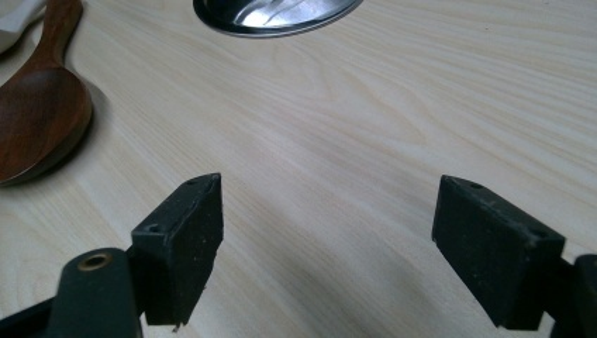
1. For this photo, is the point at (338, 57) or the point at (375, 297) closer to the camera? Format: JSON
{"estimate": "point at (375, 297)"}
2. What is the distance between the camera and the brown spoon near (38, 114)? Report lengths in millimetres. Format: JSON
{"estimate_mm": 185}
3. From this vantage point, how far off is the point at (478, 134)? Report lengths in millimetres. Format: JSON
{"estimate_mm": 153}
